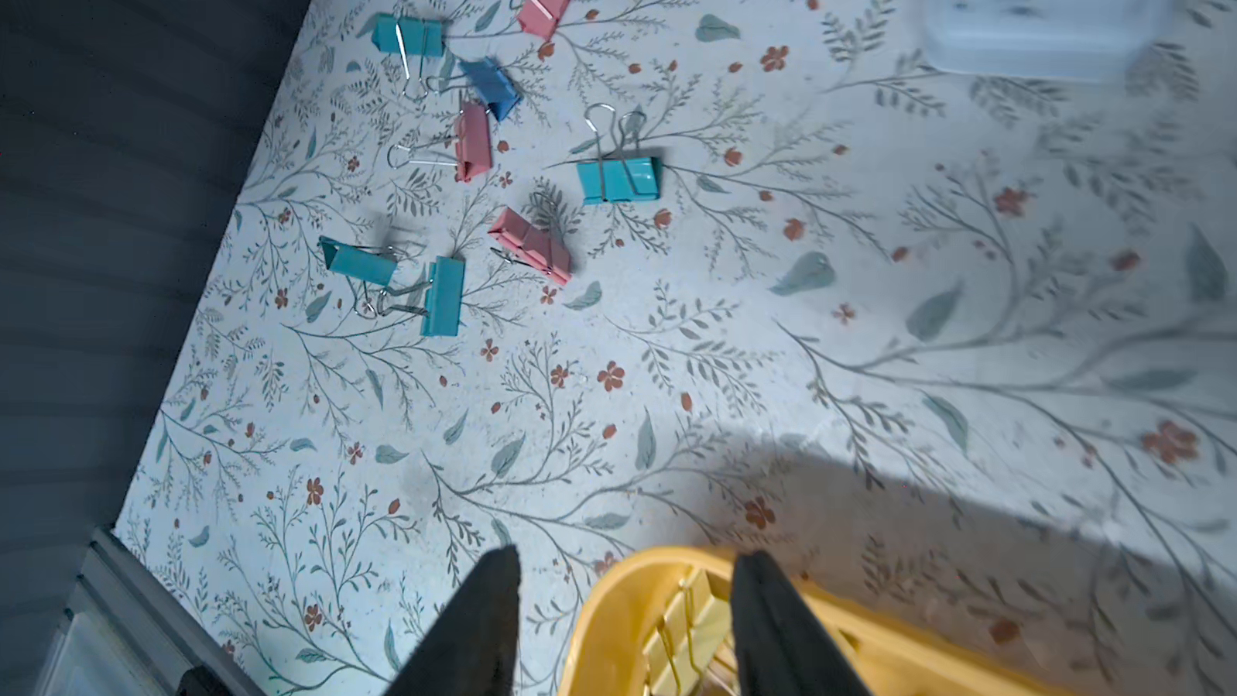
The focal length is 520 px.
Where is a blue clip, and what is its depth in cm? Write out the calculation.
Pixel: (485, 74)
Edges: (473, 61), (511, 110)
Size in the image = sqrt((511 - 473)**2 + (110 - 61)**2) = 62 px
True size ~ 4.9 cm
Depth = focal length * true size / size in the image = 520 * 4.9 / 62 = 41.1 cm
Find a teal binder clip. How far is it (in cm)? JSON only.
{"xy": [615, 181], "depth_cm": 32.2}
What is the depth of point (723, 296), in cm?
29.1
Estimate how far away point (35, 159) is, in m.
0.42
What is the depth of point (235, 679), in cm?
38.0
